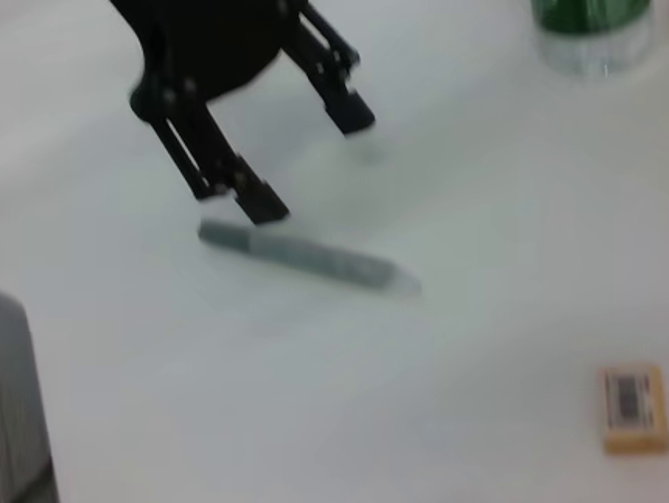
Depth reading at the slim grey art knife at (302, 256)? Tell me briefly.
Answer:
Depth: 17.6 in.
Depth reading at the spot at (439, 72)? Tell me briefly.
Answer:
Depth: 20.9 in.
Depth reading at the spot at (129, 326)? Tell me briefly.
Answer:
Depth: 18.3 in.
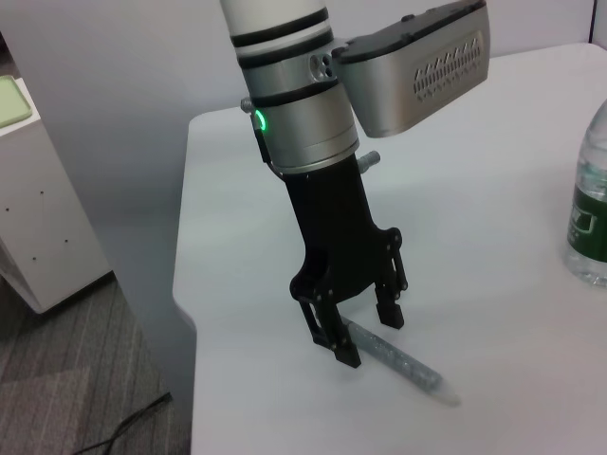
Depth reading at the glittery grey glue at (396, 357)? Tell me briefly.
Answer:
Depth: 16.0 in.
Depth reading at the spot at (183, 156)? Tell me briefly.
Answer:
Depth: 34.8 in.
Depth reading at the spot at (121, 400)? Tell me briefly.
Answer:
Depth: 56.4 in.
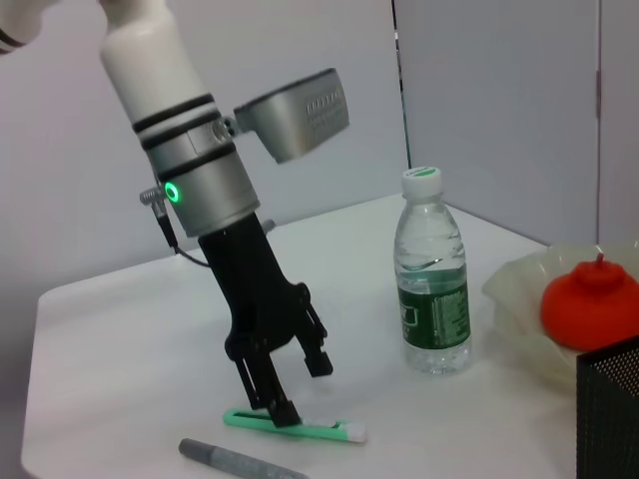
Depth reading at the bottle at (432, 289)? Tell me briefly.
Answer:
Depth: 19.3 in.
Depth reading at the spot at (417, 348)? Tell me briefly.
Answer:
Depth: 20.4 in.
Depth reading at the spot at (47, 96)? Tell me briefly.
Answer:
Depth: 31.0 in.
